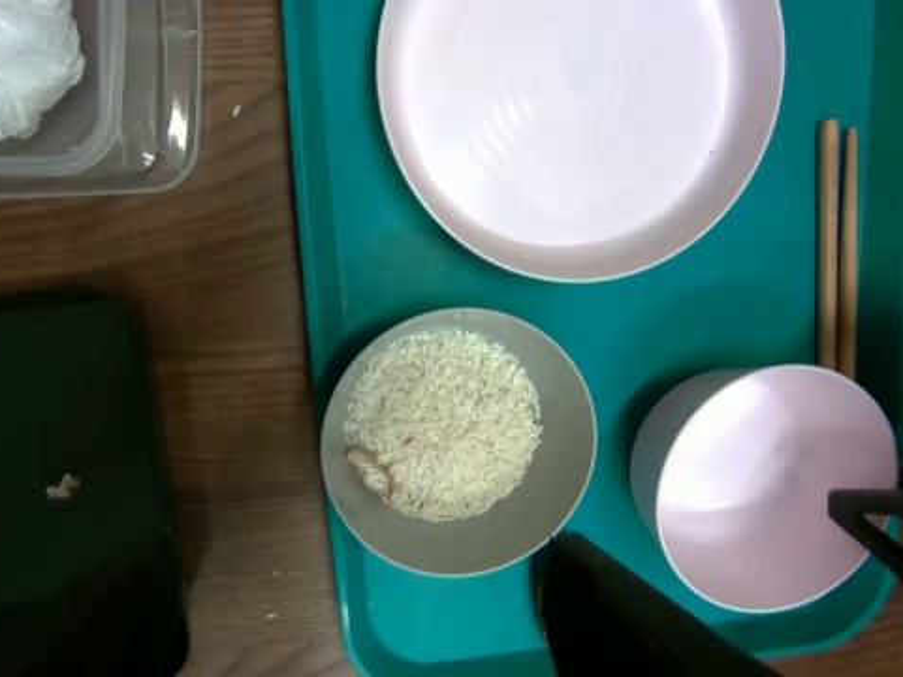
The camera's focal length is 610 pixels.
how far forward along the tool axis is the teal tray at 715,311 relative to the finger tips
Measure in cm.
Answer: 21.7
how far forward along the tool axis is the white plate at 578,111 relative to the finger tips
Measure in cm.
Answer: 23.7
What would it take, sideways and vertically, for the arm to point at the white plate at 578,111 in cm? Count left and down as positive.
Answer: (-10.1, -4.3)
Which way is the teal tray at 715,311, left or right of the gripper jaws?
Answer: right
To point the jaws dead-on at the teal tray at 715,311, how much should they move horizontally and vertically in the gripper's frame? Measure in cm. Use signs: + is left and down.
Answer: (-18.0, 5.2)
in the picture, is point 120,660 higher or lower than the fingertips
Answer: lower
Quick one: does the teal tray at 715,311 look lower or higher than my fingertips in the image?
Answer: higher
